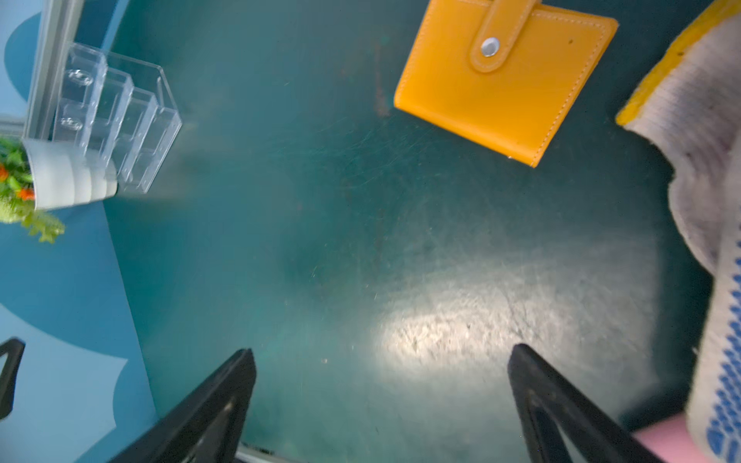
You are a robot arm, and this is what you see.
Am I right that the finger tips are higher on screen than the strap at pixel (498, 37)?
No.
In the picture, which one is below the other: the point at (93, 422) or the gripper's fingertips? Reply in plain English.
In the picture, the point at (93, 422) is below the gripper's fingertips.
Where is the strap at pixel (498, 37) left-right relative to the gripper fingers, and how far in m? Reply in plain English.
The left/right displacement of the strap at pixel (498, 37) relative to the tool tip is 0.078 m to the right.
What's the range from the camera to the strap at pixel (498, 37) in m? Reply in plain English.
The distance from the camera to the strap at pixel (498, 37) is 0.157 m.
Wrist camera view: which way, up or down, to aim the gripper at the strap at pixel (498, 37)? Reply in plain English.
In image space, the end effector points at the strap at pixel (498, 37) after moving up.
